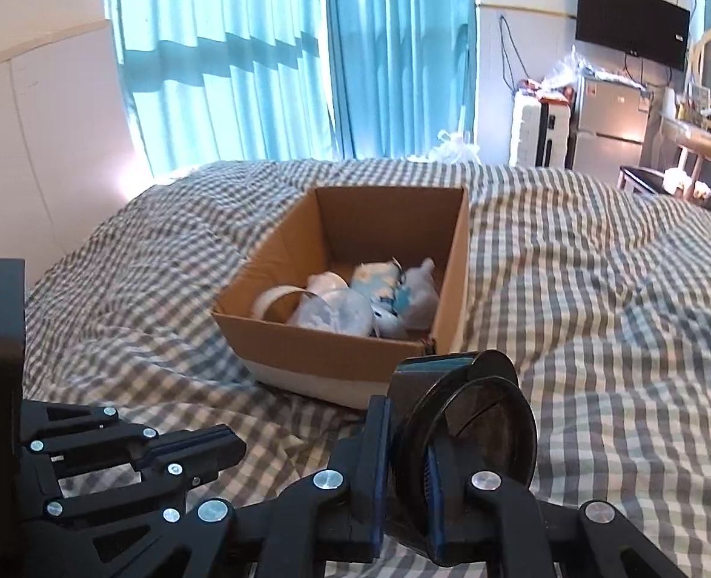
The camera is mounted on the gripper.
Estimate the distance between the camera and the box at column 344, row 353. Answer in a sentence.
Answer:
The distance between the lens and the box at column 344, row 353 is 25.4cm.
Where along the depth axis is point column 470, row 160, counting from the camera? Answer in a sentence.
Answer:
Point column 470, row 160 is at a depth of 166.9cm.
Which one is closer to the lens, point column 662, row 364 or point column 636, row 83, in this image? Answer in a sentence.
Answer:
Of point column 662, row 364 and point column 636, row 83, the lower depth value goes to point column 662, row 364.
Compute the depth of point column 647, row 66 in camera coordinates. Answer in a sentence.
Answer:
Along the camera's viewing axis, point column 647, row 66 is 139.0cm out.
